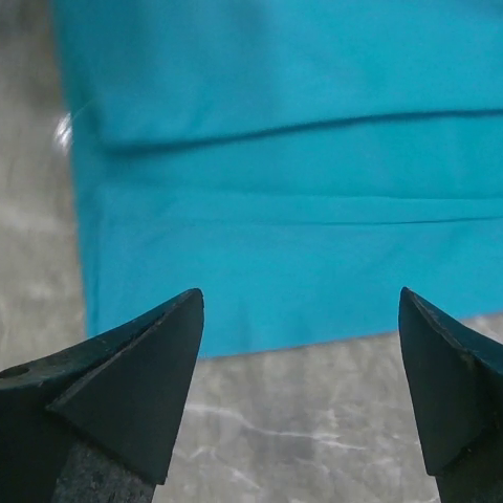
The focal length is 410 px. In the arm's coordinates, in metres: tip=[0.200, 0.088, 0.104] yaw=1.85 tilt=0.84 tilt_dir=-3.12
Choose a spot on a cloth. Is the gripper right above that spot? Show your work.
Cloth: at (299, 159)
Where the gripper would land: (261, 270)
Offset right in the picture ≈ 0.022 m
Offset up in the picture ≈ 0.065 m
Picture right, in the arm's axes = (cos(yaw), sin(yaw)) = (cos(1.85), sin(1.85)) = (-0.276, 0.961)
Picture up, in the arm's axes = (-sin(yaw), cos(yaw)) = (-0.961, -0.276)
Move = offset right * picture right + offset up * picture up = 0.022 * (-0.276, 0.961) + 0.065 * (-0.961, -0.276) = (-0.069, 0.003) m
Goal = tip + move = (0.200, 0.088) + (-0.069, 0.003) = (0.131, 0.091) m
Length of the move = sqrt((-0.069)^2 + 0.003^2) = 0.069 m
Lined up (within 0.02 m)? 0.069 >= 0.02, so no
